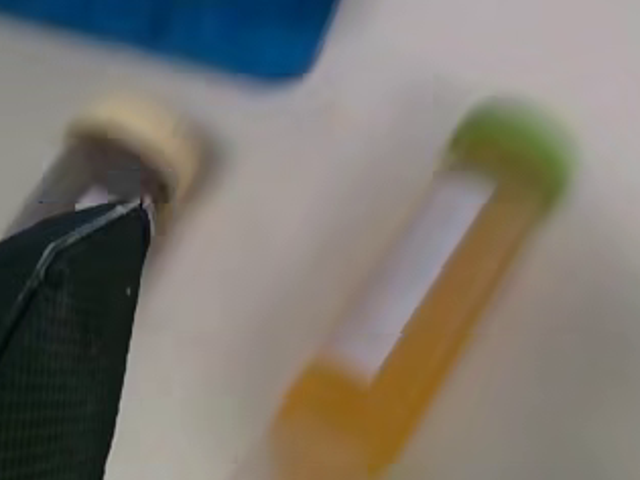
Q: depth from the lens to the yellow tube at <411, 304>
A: Roughly 19.3 cm from the viewpoint.
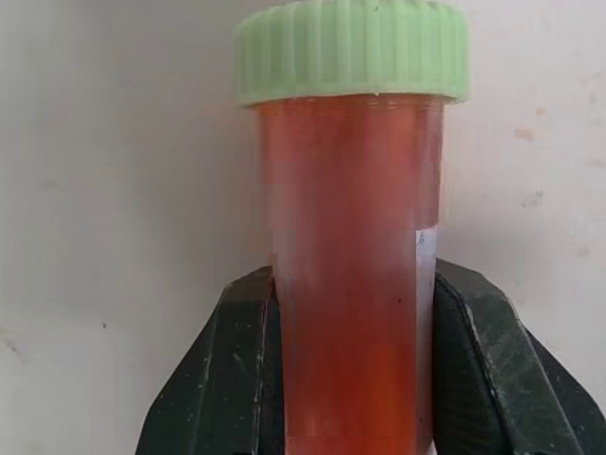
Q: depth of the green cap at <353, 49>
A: Roughly 7.1 cm from the viewpoint.
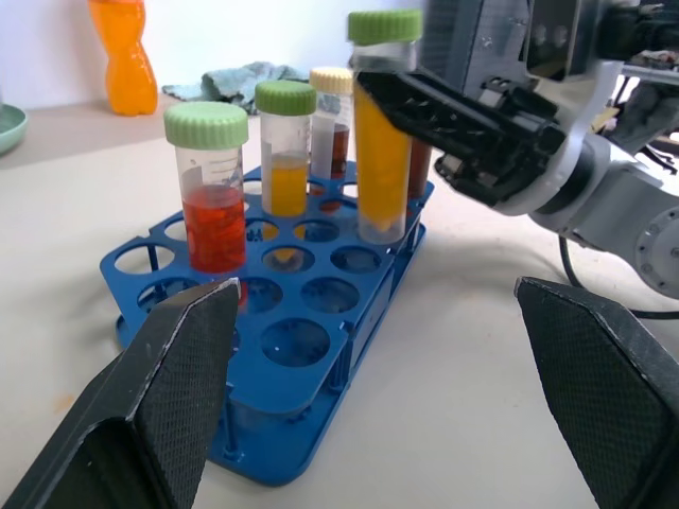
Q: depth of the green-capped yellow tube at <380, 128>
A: Roughly 20.5 cm from the viewpoint.
